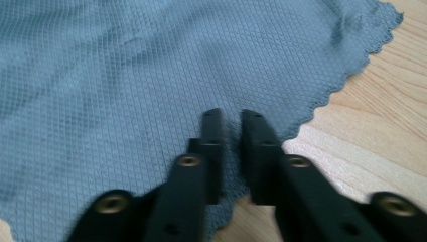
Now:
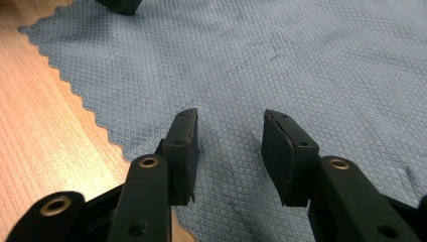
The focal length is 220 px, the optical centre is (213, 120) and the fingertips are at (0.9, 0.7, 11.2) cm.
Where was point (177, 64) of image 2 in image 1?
[25, 52]
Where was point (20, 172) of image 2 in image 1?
out of view
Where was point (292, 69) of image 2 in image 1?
[144, 53]
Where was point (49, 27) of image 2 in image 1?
out of view
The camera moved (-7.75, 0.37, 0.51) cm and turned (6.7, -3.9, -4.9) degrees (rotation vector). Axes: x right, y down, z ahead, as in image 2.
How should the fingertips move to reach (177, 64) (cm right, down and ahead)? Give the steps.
Match in image 1: (25, 52)
Lens distortion: small
Corrected for the turn = (25, 52) rotated by (-6.7, 3.9, 4.9) degrees = (60, 68)
Shift in x = 60 - 177 = -117 px
Pixels from centre = 60 - 213 = -153 px
Depth = (focal length * move right - pixels from centre * move ahead) / shift = (220 * (-7.75) - (-153) * 0.51) / (-117) = (-1705 - (-78.03)) / (-117) = -1626.97 / (-117) = 13.9 cm
Right of the camera = (x - centre x) * depth / focal length = (177 - 213) * 13.9 / 220 = -2.3 cm
Down from the camera = (y - centre y) * depth / focal length = (64 - 120) * 13.9 / 220 = -3.5 cm
From the fingertips = (right, down, depth) - fingertips = (-2.3, -3.5, 13.9) - (0.9, 0.7, 11.2) = (-3.2, -4.2, 2.7) cm
Is that point where the fingertips would close? no
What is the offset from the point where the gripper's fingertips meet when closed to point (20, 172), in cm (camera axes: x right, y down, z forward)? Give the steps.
Match in image 1: out of view, so can't triangulate
Depth by eye: about 10.4 cm
Right of the camera = (x - centre x) * depth / focal length = (20 - 213) * 10.4 / 220 = -9.1 cm
Down from the camera = (y - centre y) * depth / focal length = (172 - 120) * 10.4 / 220 = 2.5 cm
From the fingertips = (right, down, depth) - fingertips = (-9.1, 2.5, 10.4) - (0.9, 0.7, 11.2) = (-10.0, 1.8, -0.8) cm
Is that point where the fingertips would close? no
